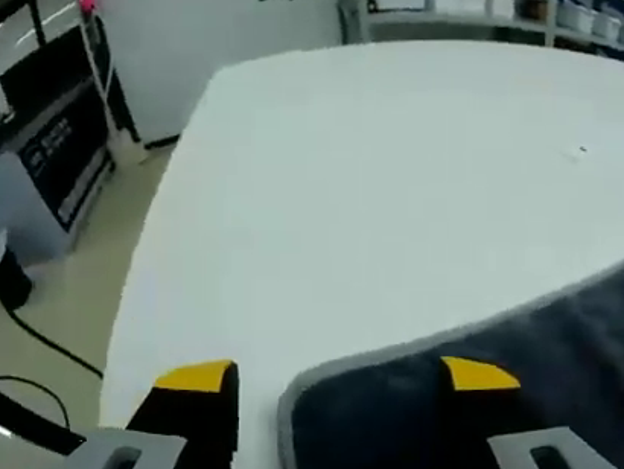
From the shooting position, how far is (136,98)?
6.559 feet

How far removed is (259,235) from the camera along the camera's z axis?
0.783 feet

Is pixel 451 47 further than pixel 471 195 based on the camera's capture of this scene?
Yes

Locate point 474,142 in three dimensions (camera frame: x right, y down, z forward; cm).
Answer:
(16.8, -9.5, 29.7)

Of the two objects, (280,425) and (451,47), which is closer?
(280,425)

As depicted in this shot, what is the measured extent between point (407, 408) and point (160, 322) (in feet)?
0.516

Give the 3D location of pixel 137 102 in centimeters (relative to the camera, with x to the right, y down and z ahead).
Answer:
(-131.7, -95.9, 202.1)

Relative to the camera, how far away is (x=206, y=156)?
1.144ft

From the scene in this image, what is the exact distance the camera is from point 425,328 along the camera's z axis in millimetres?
165

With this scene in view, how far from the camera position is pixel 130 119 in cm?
205.6

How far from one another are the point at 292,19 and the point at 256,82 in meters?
1.913

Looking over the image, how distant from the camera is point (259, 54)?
2.082 meters

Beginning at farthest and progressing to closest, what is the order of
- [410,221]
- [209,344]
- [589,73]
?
[589,73]
[410,221]
[209,344]

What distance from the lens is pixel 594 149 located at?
10.45 inches

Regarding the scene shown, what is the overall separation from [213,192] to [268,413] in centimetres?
20.6

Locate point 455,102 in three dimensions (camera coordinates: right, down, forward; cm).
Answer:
(19.1, -17.6, 37.7)

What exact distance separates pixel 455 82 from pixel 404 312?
0.424m

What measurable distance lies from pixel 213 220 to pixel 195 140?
0.181 metres

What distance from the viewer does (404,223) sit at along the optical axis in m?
0.227

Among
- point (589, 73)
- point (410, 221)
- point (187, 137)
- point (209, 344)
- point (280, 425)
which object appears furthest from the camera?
point (589, 73)

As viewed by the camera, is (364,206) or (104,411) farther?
(364,206)

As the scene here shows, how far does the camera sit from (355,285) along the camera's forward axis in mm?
194

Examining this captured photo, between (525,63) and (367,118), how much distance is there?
0.512 m
